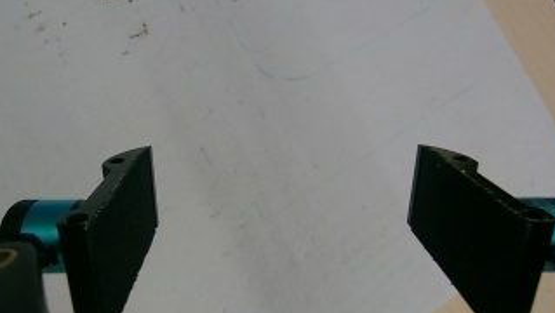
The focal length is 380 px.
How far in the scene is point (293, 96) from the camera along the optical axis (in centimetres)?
27.6

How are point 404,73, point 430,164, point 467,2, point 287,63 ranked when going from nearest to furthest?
point 430,164 → point 287,63 → point 404,73 → point 467,2

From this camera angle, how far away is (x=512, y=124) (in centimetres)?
32.1

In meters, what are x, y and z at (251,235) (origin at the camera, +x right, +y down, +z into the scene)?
(-0.018, 0.054, 0.259)

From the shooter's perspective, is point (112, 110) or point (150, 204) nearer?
point (150, 204)

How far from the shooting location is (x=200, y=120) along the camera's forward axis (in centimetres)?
25.8

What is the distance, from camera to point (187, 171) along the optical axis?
252mm

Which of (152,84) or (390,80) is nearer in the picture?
(152,84)

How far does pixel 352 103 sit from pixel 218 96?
0.328 ft

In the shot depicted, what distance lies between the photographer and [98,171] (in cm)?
23.8

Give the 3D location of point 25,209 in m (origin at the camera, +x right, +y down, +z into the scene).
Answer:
(-0.052, 0.011, 0.073)

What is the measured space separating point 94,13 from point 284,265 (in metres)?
0.22

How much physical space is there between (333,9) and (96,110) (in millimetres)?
189

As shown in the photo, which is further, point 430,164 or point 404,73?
point 404,73

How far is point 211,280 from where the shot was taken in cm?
25.0

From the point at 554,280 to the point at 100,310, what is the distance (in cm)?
36.6

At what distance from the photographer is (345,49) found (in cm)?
29.0

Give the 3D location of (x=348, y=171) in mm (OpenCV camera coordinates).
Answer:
(51, 11, 282)

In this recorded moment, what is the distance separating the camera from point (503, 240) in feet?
0.25

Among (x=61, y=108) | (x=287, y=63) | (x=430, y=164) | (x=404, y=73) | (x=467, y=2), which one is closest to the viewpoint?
(x=430, y=164)

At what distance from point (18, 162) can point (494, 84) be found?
359 millimetres

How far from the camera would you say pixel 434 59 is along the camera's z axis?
0.31m

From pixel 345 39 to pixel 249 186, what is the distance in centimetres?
13.4
